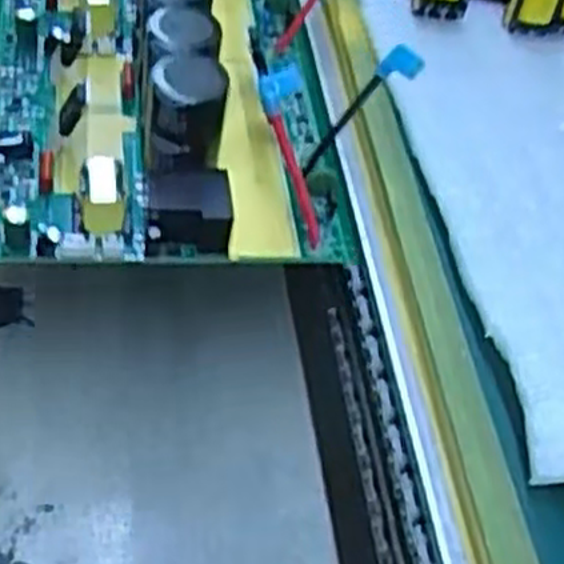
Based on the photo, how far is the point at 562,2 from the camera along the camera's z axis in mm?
457

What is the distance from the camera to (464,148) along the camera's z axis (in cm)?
38.7

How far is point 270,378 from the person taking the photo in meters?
0.462

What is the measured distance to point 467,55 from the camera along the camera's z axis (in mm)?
443

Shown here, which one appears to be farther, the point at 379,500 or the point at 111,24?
the point at 111,24

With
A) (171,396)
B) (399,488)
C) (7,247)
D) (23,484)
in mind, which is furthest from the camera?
(171,396)

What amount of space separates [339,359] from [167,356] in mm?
110

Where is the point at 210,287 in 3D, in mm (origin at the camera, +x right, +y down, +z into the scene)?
(-38, 3, 491)

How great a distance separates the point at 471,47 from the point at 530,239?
13.2 cm

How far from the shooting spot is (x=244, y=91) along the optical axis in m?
0.430

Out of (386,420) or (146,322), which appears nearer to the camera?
(386,420)

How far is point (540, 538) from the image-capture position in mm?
297

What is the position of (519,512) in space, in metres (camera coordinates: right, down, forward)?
(0.072, 0.070, 0.294)

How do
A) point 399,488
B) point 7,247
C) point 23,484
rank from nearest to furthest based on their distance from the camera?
1. point 399,488
2. point 7,247
3. point 23,484

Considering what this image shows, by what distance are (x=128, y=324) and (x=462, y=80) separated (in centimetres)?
19.9

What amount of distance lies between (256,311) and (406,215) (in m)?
0.136

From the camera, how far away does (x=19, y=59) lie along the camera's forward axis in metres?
0.422

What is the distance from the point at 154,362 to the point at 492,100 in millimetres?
198

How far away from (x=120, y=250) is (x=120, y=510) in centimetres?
11.9

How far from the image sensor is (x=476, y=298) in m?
0.339

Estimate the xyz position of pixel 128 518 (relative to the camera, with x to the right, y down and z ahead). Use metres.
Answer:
(-0.065, 0.101, 0.399)

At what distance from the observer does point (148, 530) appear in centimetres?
39.7

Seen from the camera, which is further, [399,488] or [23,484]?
[23,484]
